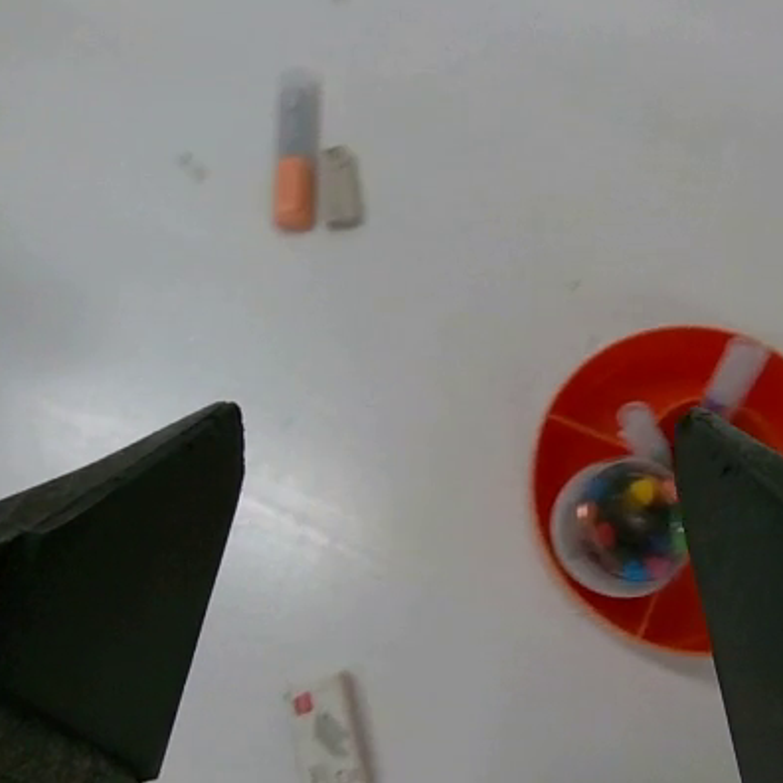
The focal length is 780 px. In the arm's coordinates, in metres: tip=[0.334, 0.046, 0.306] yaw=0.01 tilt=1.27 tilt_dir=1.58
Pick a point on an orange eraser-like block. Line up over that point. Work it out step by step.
Orange eraser-like block: pixel (295, 171)
Going straight down, the gripper lands at: (472, 568)
Offset right in the picture ≈ -0.114 m
Offset up in the picture ≈ 0.236 m
Picture right, in the arm's axes = (cos(yaw), sin(yaw)) = (cos(0.01), sin(0.01)) = (1.000, 0.010)
Picture up, in the arm's axes = (-sin(yaw), cos(yaw)) = (-0.010, 1.000)
Move = offset right · picture right + offset up · picture up = -0.114 · (1.000, 0.010) + 0.236 · (-0.010, 1.000) = (-0.116, 0.235) m
Goal = tip + move = (0.334, 0.046) + (-0.116, 0.235) = (0.218, 0.281) m
Length of the move = √((-0.116)² + 0.235²) = 0.262 m
Lined up before the move (within 0.02 m)? 0.262 ≥ 0.02, so no
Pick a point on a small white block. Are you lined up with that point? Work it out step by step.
Small white block: pixel (331, 744)
Going straight down, the gripper lands at: (472, 568)
Offset right in the picture ≈ -0.067 m
Offset up in the picture ≈ -0.084 m
Picture right, in the arm's axes = (cos(yaw), sin(yaw)) = (cos(0.01), sin(0.01)) = (1.000, 0.010)
Picture up, in the arm's axes = (-sin(yaw), cos(yaw)) = (-0.010, 1.000)
Move = offset right · picture right + offset up · picture up = -0.067 · (1.000, 0.010) + (-0.084) · (-0.010, 1.000) = (-0.066, -0.085) m
Goal = tip + move = (0.334, 0.046) + (-0.066, -0.085) = (0.268, -0.039) m
Length of the move = √((-0.066)² + (-0.085)²) = 0.108 m
Lined up (within 0.02 m)? 0.108 ≥ 0.02, so no
